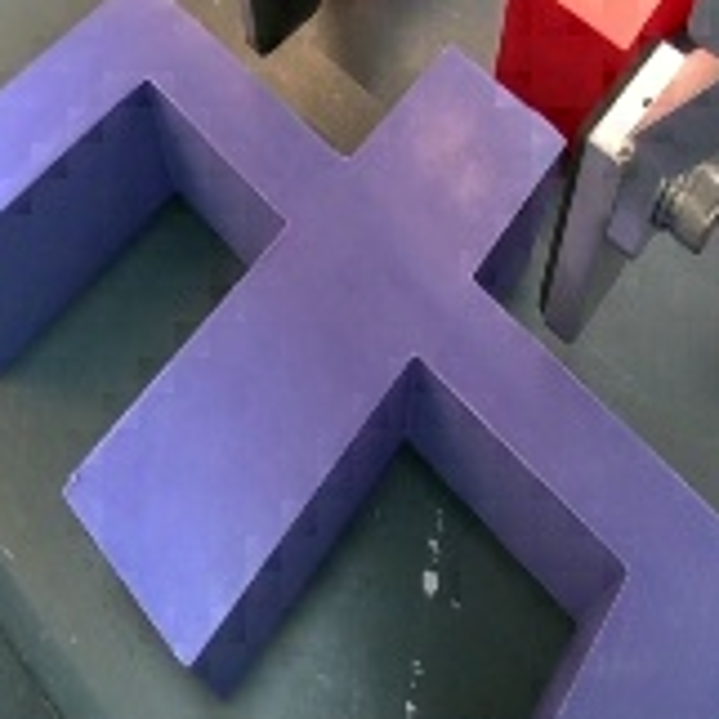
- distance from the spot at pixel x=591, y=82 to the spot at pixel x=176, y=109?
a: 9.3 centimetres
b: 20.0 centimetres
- a
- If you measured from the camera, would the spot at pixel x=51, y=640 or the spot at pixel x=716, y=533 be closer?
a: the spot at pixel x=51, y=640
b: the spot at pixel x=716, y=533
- b
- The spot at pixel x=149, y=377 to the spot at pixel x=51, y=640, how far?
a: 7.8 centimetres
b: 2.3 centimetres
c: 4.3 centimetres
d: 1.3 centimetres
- c
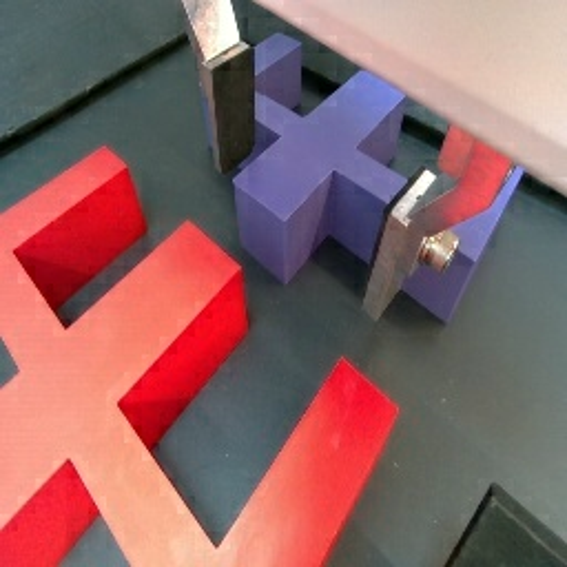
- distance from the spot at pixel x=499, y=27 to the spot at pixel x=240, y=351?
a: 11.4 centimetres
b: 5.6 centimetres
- a
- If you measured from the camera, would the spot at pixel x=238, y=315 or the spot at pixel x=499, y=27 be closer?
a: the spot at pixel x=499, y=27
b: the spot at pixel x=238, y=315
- a
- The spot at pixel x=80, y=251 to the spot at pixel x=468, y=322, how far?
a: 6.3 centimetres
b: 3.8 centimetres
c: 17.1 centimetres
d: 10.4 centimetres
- c
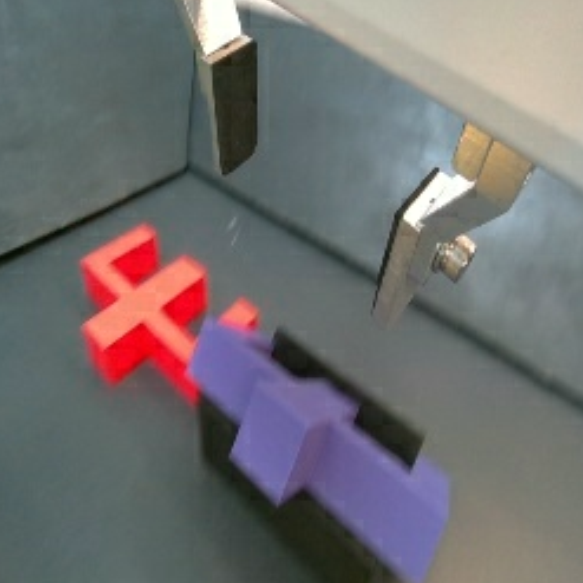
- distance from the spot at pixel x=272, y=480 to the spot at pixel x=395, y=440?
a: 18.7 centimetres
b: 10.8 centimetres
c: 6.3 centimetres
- b
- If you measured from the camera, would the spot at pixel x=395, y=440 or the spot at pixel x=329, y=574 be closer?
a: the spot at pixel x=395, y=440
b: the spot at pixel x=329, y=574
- b
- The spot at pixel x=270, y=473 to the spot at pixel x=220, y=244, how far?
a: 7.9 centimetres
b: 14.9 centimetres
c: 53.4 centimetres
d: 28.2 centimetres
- d
